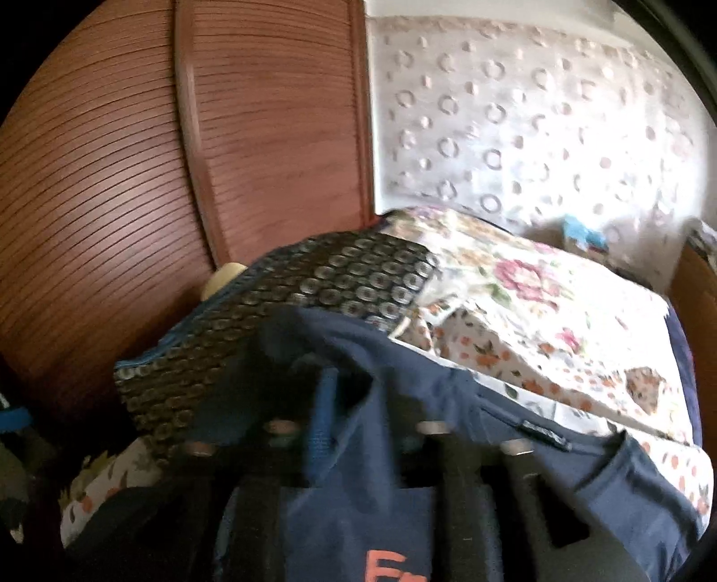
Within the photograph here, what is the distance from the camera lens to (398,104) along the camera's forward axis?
162.9 cm

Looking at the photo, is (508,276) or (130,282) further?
(508,276)

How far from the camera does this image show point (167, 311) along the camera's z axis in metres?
0.66

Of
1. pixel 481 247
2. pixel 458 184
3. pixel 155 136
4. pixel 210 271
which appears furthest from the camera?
pixel 458 184

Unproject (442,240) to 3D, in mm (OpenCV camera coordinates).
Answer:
(307, -251, 986)

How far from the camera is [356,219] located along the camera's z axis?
4.117ft

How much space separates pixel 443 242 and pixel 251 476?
1.01m

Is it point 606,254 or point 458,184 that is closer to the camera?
point 606,254

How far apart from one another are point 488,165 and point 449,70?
2.230ft

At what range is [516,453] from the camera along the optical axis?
6.7 cm

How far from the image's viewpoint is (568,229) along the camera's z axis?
1334 millimetres

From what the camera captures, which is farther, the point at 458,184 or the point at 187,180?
the point at 458,184

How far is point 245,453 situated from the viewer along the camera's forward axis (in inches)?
2.73

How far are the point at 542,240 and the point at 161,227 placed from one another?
1.93 meters

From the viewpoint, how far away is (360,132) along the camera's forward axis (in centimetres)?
105.5

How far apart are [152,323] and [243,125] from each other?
588mm

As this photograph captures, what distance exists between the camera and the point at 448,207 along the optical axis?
6.081 ft

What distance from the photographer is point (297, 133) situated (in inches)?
32.78

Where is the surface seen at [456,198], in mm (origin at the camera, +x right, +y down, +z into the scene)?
(675, -753, 1787)

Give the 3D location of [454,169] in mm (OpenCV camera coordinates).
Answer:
(644, -920, 1687)

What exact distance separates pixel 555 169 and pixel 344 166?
4.135ft

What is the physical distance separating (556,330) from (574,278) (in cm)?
38.4

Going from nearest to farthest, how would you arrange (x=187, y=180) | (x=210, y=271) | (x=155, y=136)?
(x=155, y=136) < (x=187, y=180) < (x=210, y=271)
